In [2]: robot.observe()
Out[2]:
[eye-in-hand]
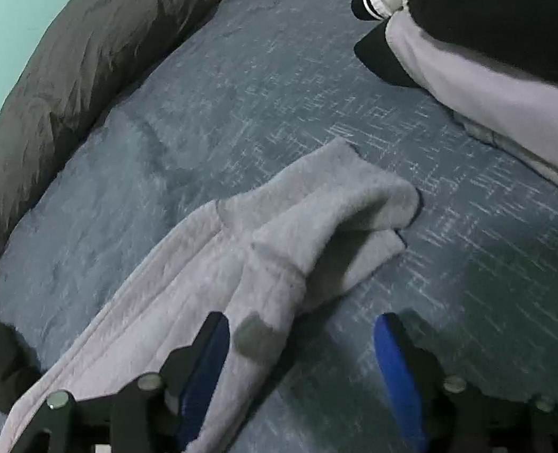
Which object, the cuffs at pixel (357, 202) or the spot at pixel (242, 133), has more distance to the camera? The spot at pixel (242, 133) is further.
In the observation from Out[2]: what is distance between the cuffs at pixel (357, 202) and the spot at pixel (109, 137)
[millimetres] approx 424 millimetres
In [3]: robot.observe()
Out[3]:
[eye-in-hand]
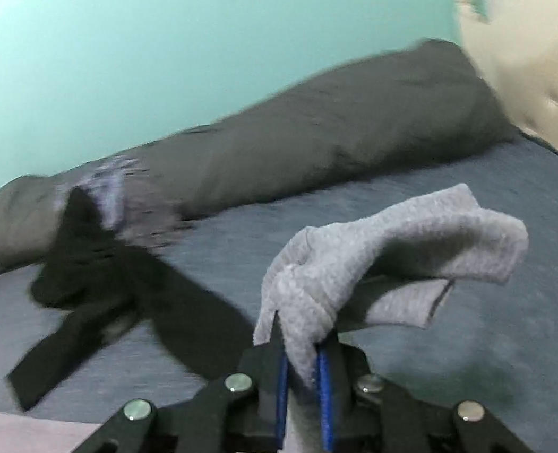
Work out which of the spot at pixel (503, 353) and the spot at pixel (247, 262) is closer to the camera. The spot at pixel (503, 353), I think.
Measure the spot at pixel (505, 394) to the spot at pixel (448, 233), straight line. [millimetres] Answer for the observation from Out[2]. It comes to 57 millimetres.
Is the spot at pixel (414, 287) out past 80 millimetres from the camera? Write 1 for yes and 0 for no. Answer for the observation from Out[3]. 1
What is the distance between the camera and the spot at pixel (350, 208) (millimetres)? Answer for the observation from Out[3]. About 609 millimetres from the camera.
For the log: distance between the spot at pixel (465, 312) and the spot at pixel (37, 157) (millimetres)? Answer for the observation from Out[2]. 702 millimetres
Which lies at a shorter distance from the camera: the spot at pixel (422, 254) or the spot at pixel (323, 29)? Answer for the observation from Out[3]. The spot at pixel (422, 254) sits closer.
